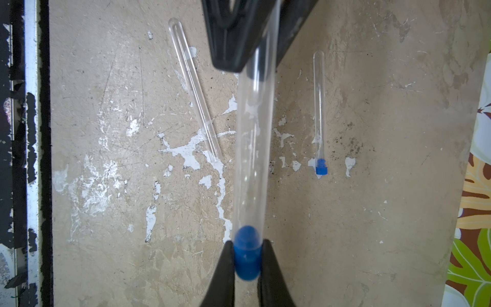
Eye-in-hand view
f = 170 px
What left-right and up-down translation of the end effector aligns it with the tube at <188, 69>, leaving depth alone? Give it in millimeters. Left 66 millimetres; up 79 millimetres.
My fingers vs the blue stopper at <248, 240>: how far apart, left to right? Give it in millimeters. Right 1 millimetre.
Find how much the blue stopper at <248, 240> is above or below the end effector axis, per the wrist camera. Give it in millimeters. Up 19 millimetres.
Would the hand remain short of the tube at <188, 69> following a 60 millimetres forward move along its axis? Return a boolean. True
